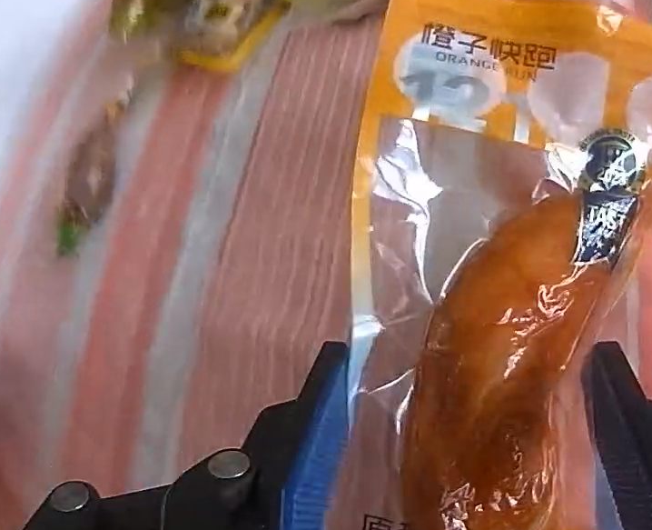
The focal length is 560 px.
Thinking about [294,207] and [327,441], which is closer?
[327,441]

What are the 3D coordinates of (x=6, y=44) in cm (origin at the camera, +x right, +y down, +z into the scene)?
(-28.9, -17.5, 40.4)

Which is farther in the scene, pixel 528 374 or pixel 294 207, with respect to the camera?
pixel 294 207

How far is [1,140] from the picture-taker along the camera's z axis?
405mm

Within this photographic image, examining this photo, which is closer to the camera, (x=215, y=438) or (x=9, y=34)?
(x=215, y=438)

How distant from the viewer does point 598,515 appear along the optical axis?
10.3 centimetres

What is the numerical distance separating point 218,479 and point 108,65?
1.133 ft

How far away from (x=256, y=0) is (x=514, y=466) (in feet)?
0.780

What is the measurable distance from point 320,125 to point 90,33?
0.312 metres

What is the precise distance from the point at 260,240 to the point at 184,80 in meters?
0.128

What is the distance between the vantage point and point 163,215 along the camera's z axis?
0.238m

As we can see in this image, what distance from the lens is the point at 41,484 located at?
0.222 m

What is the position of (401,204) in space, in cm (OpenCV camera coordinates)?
(1.6, -1.2, 11.4)

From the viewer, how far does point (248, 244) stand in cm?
20.2

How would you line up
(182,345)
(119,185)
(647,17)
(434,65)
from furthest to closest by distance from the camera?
1. (119,185)
2. (182,345)
3. (647,17)
4. (434,65)

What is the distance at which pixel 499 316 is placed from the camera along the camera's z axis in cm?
9.9

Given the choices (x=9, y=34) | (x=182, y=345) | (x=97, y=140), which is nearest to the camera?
(x=182, y=345)

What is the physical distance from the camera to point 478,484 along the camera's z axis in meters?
0.094

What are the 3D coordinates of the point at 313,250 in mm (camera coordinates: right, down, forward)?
(-4, -5, 184)

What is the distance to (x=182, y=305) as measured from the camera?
20.9cm

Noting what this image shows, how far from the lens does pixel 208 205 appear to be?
0.224m

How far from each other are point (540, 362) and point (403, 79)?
6.6 cm

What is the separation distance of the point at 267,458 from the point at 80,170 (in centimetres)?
26.5
